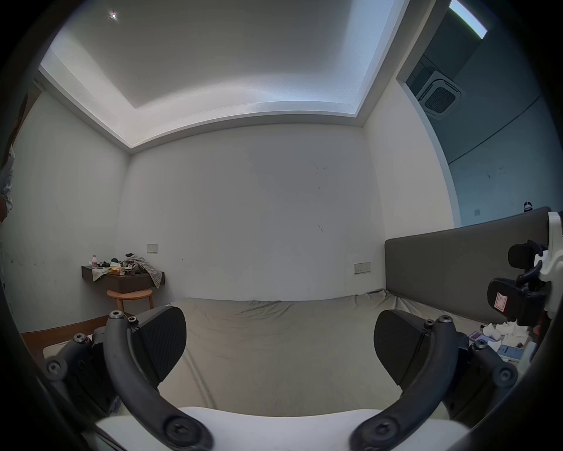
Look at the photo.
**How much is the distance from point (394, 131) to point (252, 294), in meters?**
1.979

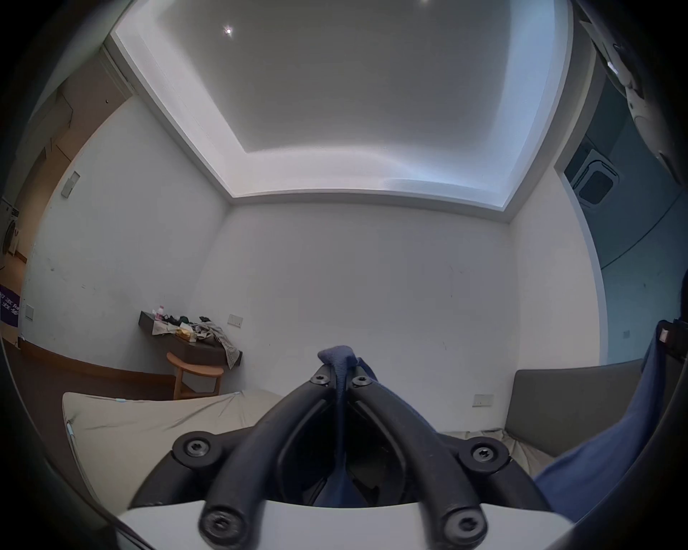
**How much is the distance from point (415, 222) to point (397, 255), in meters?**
0.392

